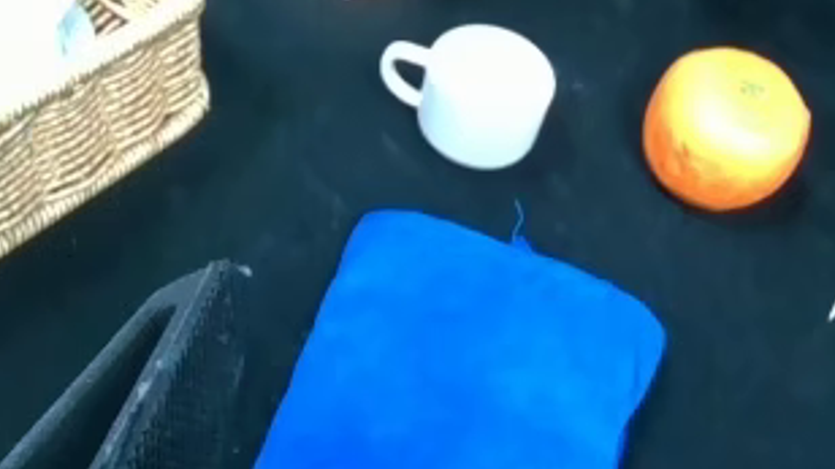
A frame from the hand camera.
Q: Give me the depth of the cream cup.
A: Its depth is about 36.6 centimetres.
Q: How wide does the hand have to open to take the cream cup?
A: That'd be about 6.2 centimetres.
